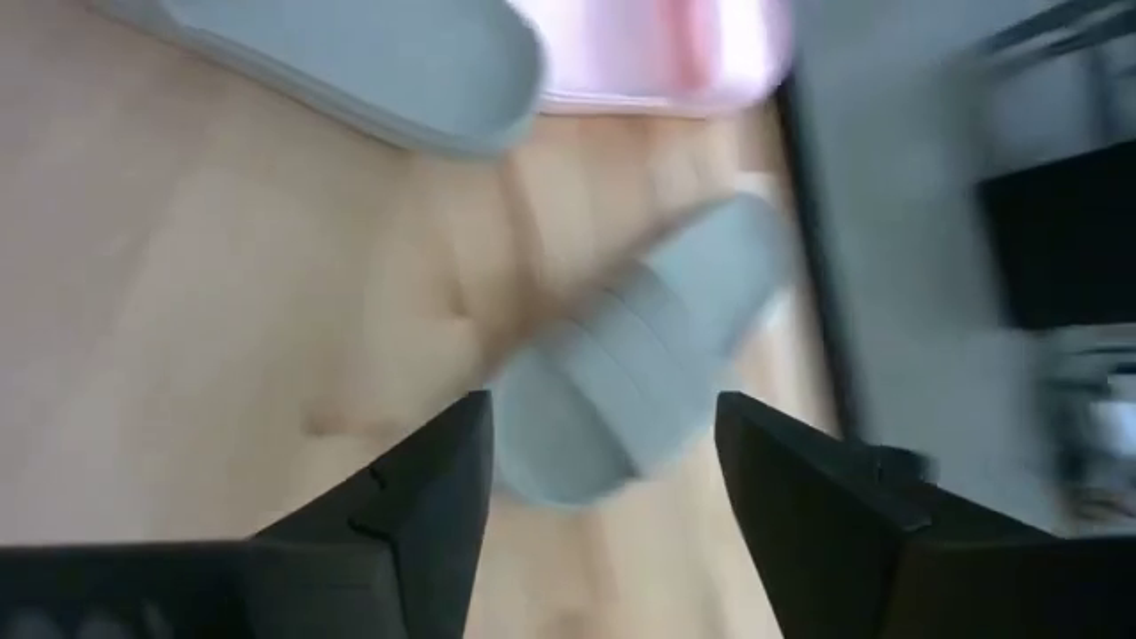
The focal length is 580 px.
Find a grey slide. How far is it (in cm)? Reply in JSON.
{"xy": [606, 393], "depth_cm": 28.3}
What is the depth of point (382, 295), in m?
0.29
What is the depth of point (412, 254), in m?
0.30
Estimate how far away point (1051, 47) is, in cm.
255.9
